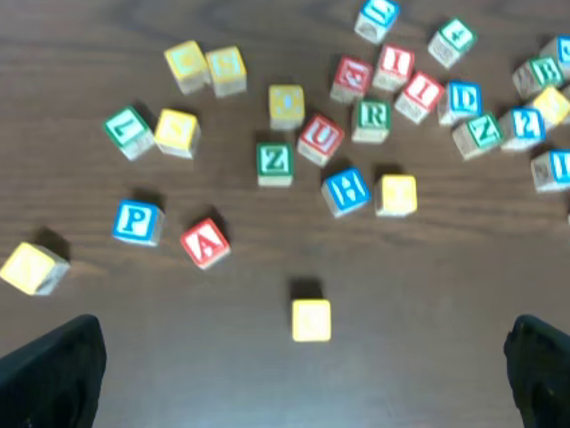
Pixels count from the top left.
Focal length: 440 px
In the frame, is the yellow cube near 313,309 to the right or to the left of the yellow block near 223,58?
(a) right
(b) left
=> (a) right
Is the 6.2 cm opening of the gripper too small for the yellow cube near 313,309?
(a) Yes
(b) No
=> (b) No
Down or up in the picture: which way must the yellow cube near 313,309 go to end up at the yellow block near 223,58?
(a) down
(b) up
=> (b) up
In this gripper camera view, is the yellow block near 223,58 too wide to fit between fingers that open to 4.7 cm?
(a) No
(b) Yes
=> (a) No
